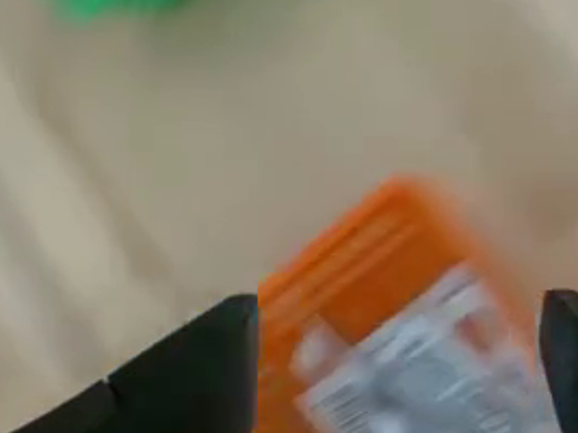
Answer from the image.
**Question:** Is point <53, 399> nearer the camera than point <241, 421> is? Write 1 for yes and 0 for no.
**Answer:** 0

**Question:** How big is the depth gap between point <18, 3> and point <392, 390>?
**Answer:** 9.1 centimeters

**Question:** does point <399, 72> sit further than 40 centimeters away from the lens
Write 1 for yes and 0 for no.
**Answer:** 0

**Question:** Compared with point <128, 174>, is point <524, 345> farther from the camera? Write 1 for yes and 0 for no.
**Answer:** 0

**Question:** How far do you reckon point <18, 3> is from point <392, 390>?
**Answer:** 25.1 centimeters

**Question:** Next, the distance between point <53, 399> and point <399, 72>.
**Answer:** 21.8 centimeters

